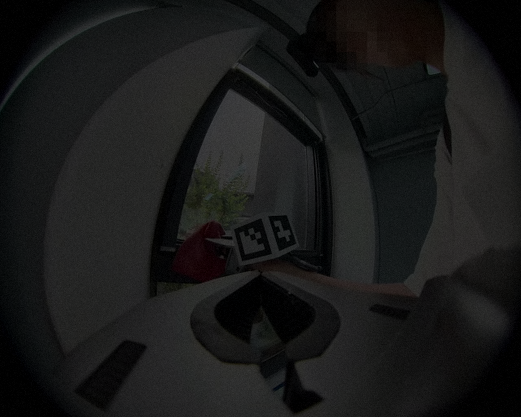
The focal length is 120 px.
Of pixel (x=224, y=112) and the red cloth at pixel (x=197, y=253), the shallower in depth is the red cloth at pixel (x=197, y=253).
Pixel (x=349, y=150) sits 62.0 cm from the camera.
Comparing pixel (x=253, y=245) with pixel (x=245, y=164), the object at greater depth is pixel (x=245, y=164).
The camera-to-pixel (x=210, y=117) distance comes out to 31.3 cm.
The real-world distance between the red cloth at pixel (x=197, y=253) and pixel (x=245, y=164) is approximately 40.3 cm.
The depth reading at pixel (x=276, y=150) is 66.2 cm.
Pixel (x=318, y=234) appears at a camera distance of 62.9 cm.
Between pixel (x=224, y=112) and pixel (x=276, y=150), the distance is 34.6 cm.
